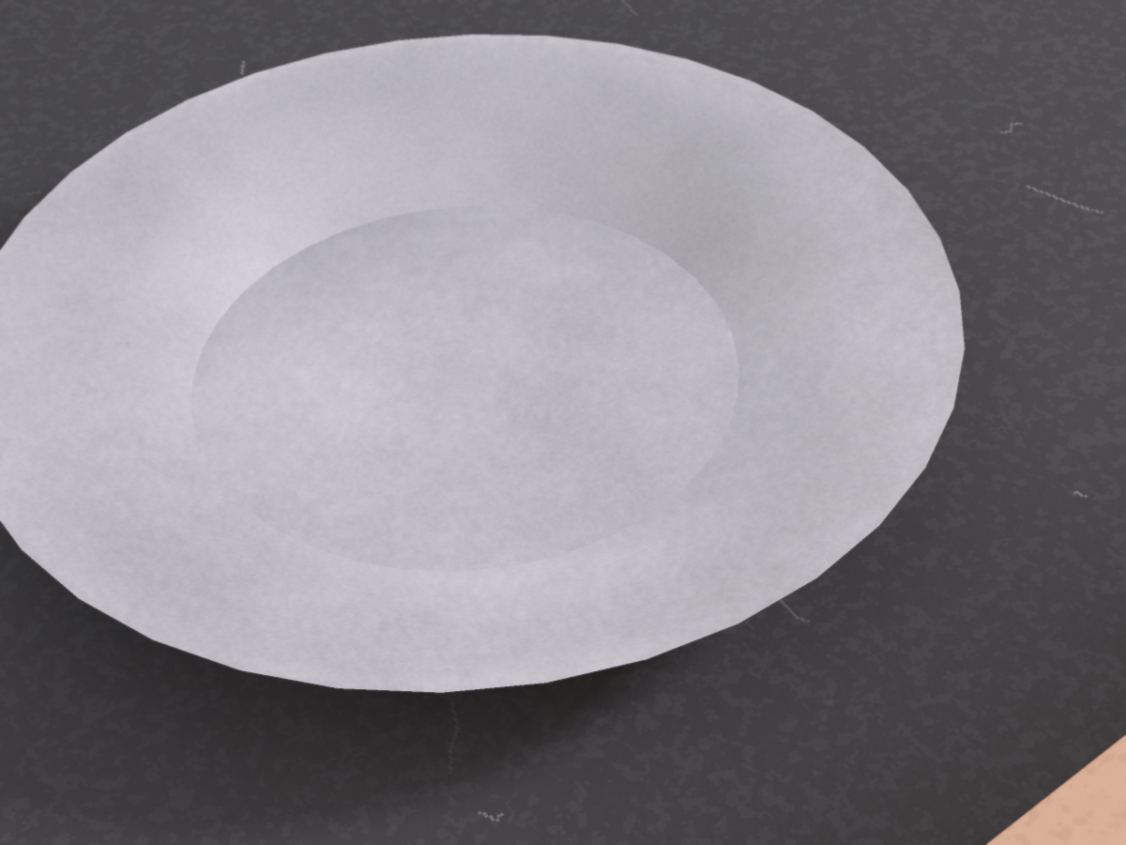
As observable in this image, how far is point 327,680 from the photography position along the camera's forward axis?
294 millimetres

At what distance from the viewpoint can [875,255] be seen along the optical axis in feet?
1.19

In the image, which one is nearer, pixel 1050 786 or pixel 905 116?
pixel 1050 786

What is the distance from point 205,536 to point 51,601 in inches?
1.08

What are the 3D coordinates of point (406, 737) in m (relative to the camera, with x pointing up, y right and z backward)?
(-0.046, -0.023, -0.309)

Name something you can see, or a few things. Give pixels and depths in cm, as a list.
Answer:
- plate [466,362]: 36.4 cm

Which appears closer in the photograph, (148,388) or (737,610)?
(737,610)

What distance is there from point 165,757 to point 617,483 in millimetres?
84

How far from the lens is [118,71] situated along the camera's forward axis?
0.44 metres

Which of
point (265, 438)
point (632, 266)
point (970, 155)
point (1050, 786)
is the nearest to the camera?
point (1050, 786)

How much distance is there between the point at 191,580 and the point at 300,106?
121 mm

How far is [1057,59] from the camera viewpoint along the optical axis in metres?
0.43

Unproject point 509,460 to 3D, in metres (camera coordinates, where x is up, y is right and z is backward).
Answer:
(-0.006, -0.009, -0.346)

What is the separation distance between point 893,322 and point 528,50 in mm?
102

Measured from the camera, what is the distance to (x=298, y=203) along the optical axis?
0.39m

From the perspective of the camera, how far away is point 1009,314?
37.5 centimetres

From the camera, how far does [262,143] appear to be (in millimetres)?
397

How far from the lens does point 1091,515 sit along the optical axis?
0.34m
